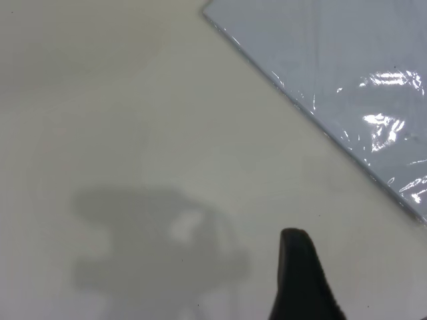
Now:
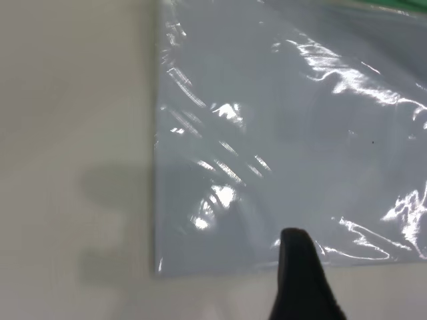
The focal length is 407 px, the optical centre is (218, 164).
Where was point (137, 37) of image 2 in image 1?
out of view
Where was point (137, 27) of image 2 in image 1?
out of view
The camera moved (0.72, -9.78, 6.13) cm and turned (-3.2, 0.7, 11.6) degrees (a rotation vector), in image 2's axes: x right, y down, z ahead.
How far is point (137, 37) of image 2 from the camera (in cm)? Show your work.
Match in image 1: out of view, so can't triangulate
Estimated depth ≈ 29.4 cm
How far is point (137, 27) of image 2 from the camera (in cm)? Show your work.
Match in image 1: out of view, so can't triangulate
Estimated depth ≈ 29.5 cm
